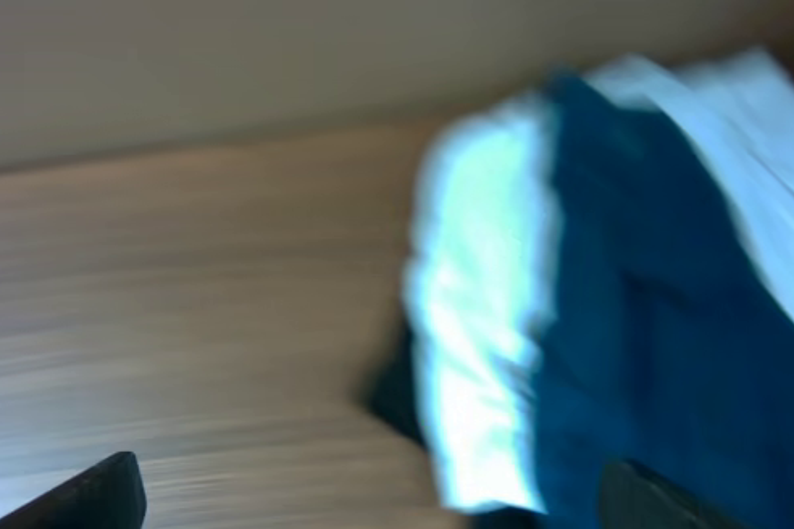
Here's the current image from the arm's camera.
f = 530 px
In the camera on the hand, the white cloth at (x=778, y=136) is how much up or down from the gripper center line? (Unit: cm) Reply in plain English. I'd say 2.0 cm up.
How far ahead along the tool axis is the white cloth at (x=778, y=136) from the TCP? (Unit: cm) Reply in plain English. Still 29.3 cm.
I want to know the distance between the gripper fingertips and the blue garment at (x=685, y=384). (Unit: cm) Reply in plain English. Approximately 25.2 cm.
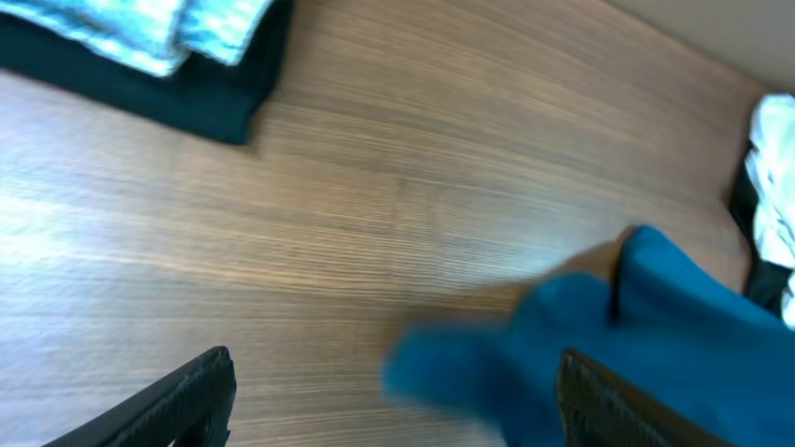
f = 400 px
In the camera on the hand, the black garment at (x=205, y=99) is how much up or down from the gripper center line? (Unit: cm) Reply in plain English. I'd say 3.0 cm up.
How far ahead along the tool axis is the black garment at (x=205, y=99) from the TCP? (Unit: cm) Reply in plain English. Still 19.9 cm.
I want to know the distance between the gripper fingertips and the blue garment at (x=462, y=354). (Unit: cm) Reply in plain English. Approximately 25.6 cm.
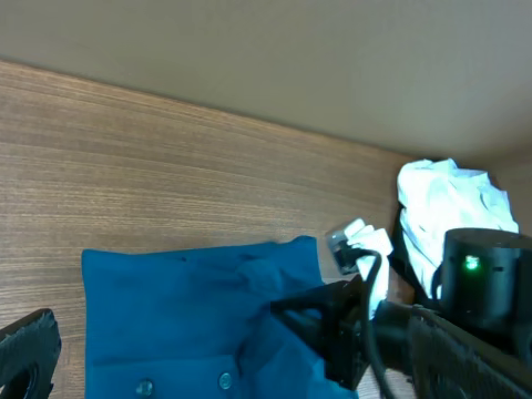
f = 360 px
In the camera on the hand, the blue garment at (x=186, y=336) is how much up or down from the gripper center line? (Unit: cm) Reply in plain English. I'd say 19.7 cm down.
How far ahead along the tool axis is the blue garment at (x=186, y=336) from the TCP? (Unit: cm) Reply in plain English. Still 18.1 cm.
